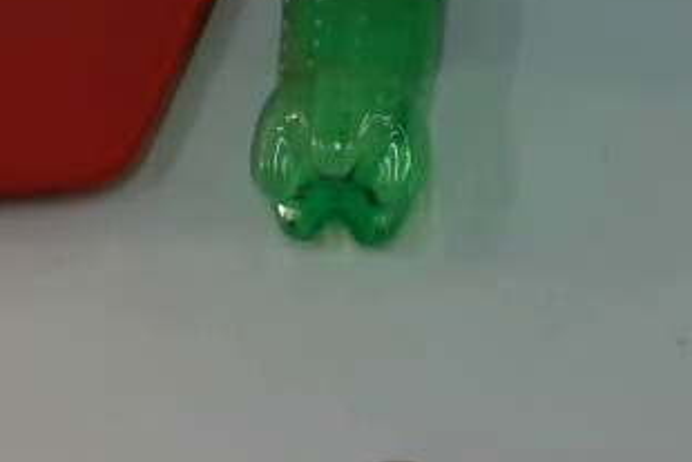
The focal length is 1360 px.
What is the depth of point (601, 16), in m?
0.57
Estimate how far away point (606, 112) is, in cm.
53.1
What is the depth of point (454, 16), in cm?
56.7
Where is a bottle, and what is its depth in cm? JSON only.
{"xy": [342, 132], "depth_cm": 46.2}
